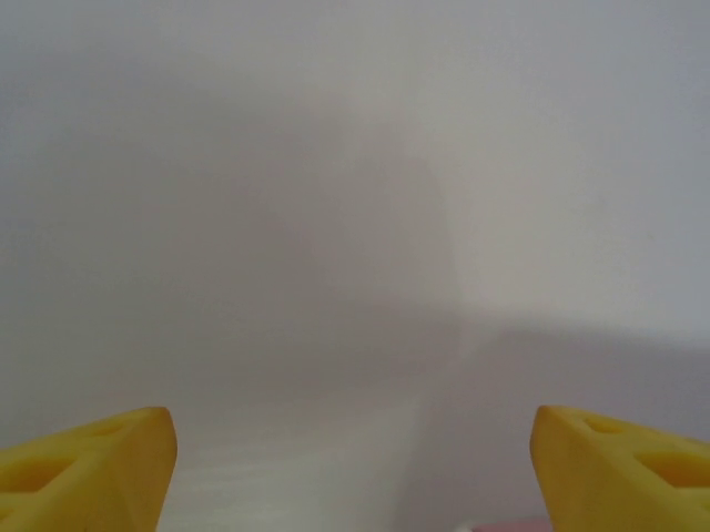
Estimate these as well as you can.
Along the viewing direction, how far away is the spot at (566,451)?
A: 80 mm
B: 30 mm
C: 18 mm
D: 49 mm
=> A: 80 mm
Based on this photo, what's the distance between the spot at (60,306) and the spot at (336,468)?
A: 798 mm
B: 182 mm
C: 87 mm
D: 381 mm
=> C: 87 mm
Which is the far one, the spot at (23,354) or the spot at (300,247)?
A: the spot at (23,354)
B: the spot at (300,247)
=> B: the spot at (300,247)
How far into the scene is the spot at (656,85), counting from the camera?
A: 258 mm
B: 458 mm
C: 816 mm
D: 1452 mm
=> A: 258 mm
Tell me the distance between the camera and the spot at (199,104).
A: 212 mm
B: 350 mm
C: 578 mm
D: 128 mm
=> D: 128 mm
